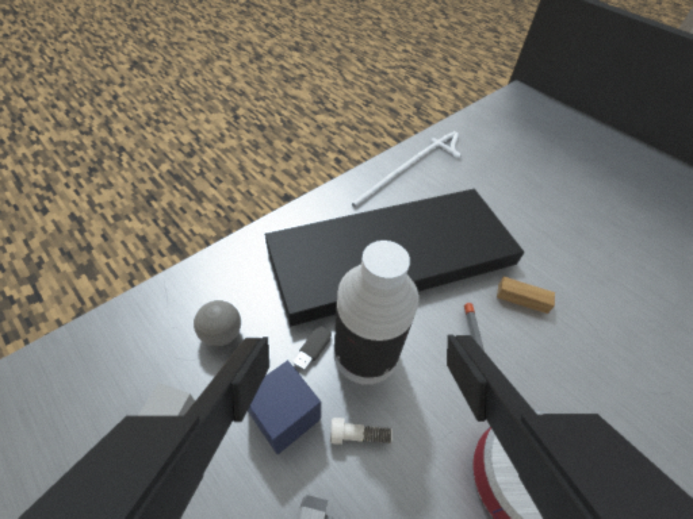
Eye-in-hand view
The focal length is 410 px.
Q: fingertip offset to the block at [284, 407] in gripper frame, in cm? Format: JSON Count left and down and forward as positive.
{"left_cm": 5.1, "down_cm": 9.4, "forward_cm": 13.1}
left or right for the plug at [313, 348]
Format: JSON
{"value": "left"}
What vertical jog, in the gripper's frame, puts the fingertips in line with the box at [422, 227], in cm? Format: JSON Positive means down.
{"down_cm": -2.3}
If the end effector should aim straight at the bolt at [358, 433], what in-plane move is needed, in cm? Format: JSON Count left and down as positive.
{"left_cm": -0.1, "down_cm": 12.2}
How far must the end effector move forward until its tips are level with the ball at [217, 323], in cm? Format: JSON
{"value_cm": 18.1}
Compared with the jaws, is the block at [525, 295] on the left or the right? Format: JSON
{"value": "right"}
